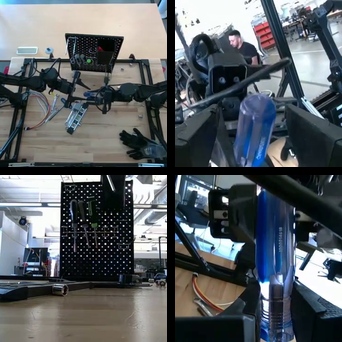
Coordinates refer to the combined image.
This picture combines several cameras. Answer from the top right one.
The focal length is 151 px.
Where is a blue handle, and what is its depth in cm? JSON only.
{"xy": [252, 125], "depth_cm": 10.1}
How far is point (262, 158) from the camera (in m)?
0.115
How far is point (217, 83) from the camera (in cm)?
18.7
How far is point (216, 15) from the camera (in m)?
4.959
